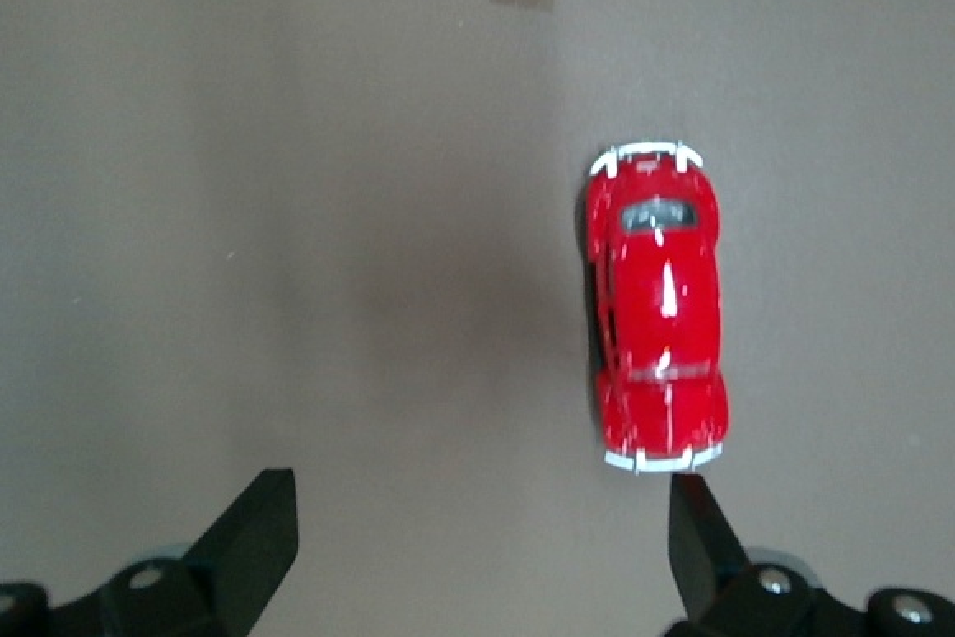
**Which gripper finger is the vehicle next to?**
The right one

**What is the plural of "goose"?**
Geese

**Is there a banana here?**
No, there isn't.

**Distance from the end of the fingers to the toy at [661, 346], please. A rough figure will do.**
The gap between the jaw tips and the toy at [661, 346] is about 0.07 meters.

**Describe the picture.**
A red toy car with white bumpers sits on a plain grey surface, with two black gripper fingers at the bottom edge.

